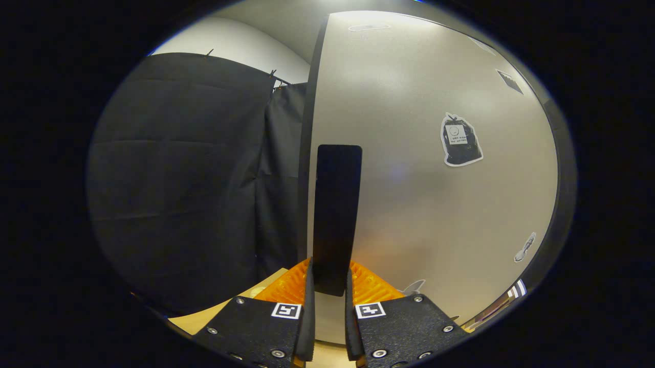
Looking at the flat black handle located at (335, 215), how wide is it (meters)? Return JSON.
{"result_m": 0.031}
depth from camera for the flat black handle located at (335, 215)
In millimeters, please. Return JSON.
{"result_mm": 118}
